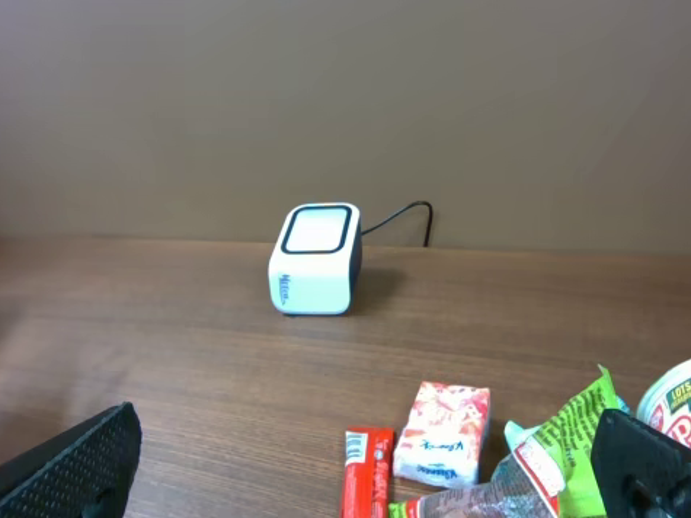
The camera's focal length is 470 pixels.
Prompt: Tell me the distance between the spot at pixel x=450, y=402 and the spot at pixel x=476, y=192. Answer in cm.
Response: About 33.1 centimetres

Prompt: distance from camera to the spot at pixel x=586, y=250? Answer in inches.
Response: About 22.6 inches

